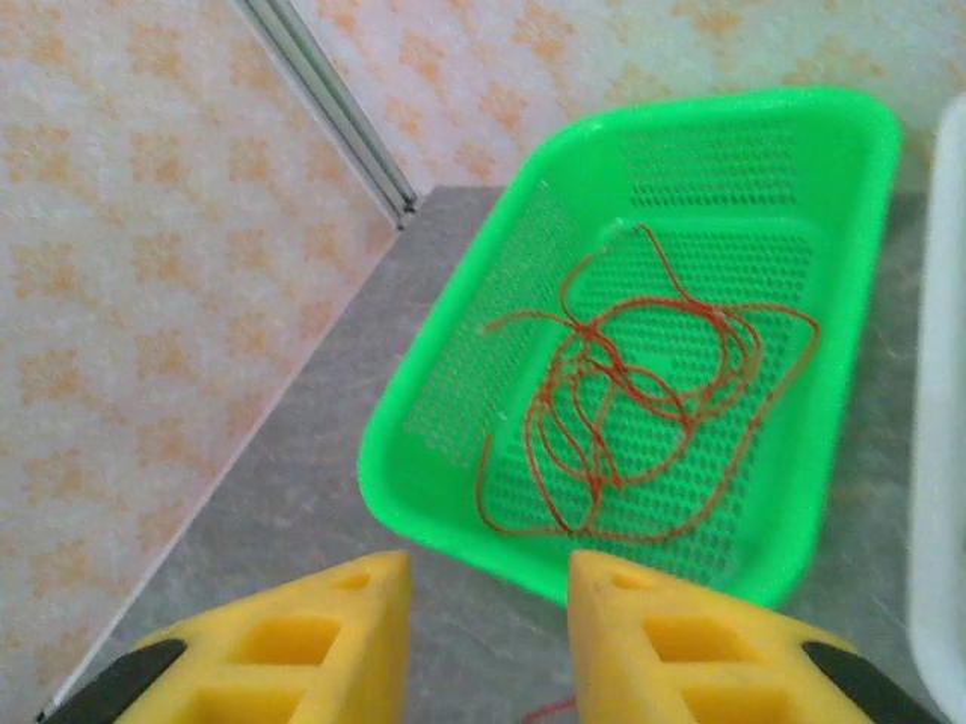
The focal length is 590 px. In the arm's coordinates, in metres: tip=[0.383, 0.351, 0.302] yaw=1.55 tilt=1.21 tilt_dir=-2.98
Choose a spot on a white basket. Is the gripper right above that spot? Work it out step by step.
White basket: at (938, 521)
Going straight down, the gripper lands: below the picture
Gap right in the picture ≈ 0.104 m
Gap up in the picture ≈ 0.063 m
Picture right, in the arm's axes = (cos(yaw), sin(yaw)) = (cos(1.55), sin(1.55)) = (0.021, 1.000)
Picture up, in the arm's axes = (-sin(yaw), cos(yaw)) = (-1.000, 0.021)
Move = gap right × picture right + gap up × picture up = 0.104 × (0.021, 1.000) + 0.063 × (-1.000, 0.021) = (-0.061, 0.105) m
Target = tip + move = (0.383, 0.351) + (-0.061, 0.105) = (0.322, 0.456) m
Length of the move = √((-0.061)² + 0.105²) = 0.121 m
Lined up (within 0.02 m)? 0.121 ≥ 0.02, so no
